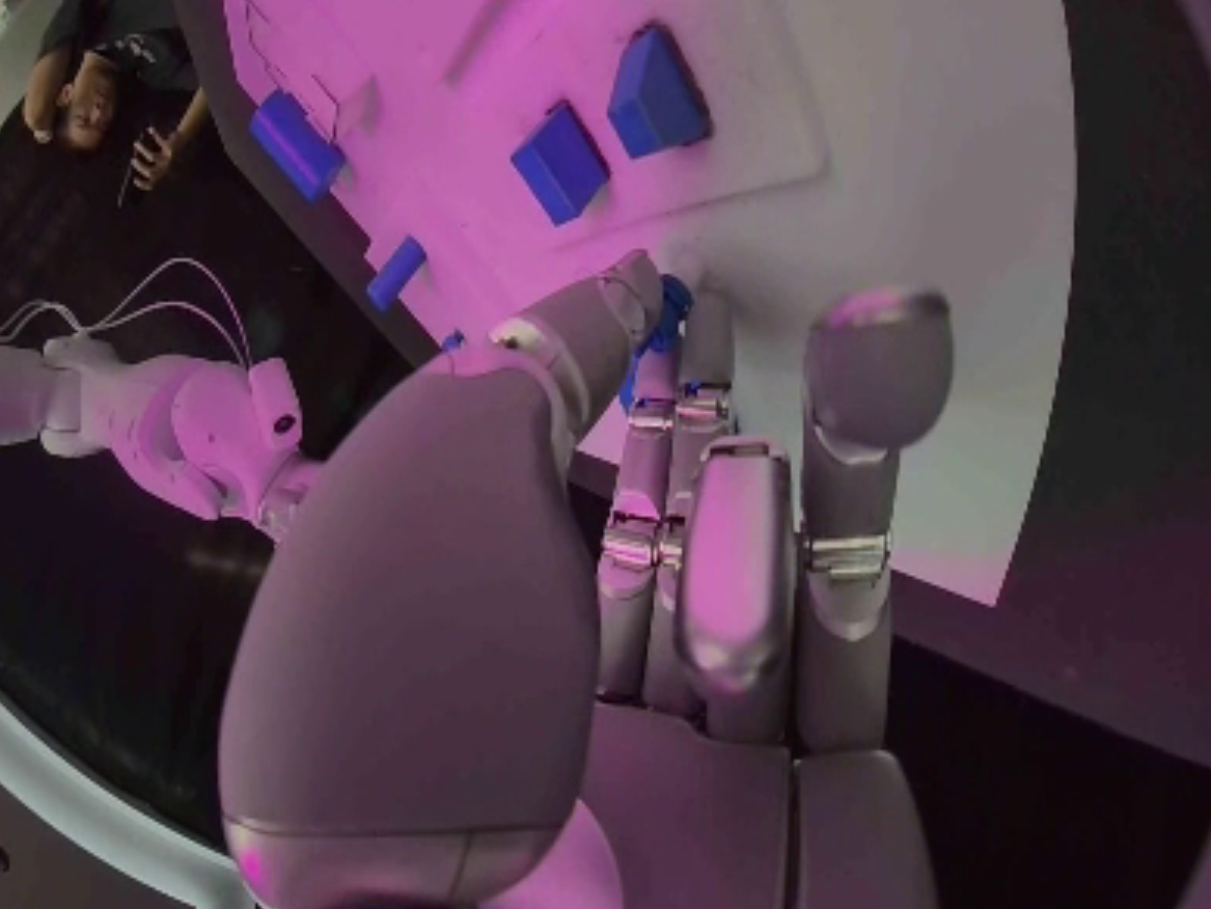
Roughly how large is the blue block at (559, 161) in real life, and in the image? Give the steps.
Actual size ≈ 2.1 cm
Edges: (538, 129), (588, 204)
Size in the image = √((588 - 538)² + (204 - 129)²) = 90 px
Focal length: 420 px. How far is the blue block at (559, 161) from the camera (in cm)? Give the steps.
Distance = focal length · actual size / size in the image = 420 · 2.1 / 90 = 9.8 cm
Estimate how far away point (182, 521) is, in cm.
92.3
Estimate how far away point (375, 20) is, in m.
0.119
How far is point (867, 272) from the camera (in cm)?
8.7
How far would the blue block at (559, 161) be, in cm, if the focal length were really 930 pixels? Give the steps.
Distance = focal length · actual size / size in the image = 930 · 2.1 / 90 = 21.7 cm
